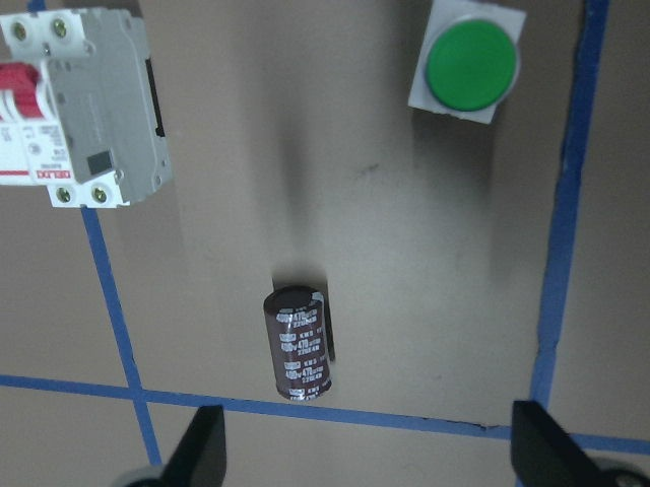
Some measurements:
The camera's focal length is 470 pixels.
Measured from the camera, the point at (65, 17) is 0.172 metres away.
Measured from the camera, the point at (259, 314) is 0.256 metres away.
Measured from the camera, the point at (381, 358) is 0.252 metres away.
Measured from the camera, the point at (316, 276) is 0.240 metres away.
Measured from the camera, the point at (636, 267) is 0.207 metres away.
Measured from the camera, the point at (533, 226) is 0.208 metres away.
